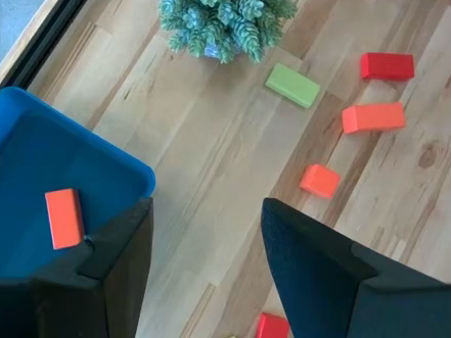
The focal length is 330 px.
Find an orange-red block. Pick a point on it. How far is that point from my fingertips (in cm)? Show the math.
Where the fingertips would meet: pixel (213, 215), depth: about 11.0 cm
Orange-red block: pixel (63, 216), depth: about 35.4 cm
Ahead = object depth - fingertip depth = 35.4 - 11.0 = 24.4 cm
Right of the fingertips: about -13.8 cm
Down from the fingertips: about 4.5 cm
Total distance = sqrt(ahead^2 + right^2 + down^2) = sqrt(24.4^2 + (-13.8)^2 + 4.5^2) = 28.4 cm
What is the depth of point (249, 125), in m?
0.411
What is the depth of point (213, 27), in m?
0.316
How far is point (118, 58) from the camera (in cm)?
41.2
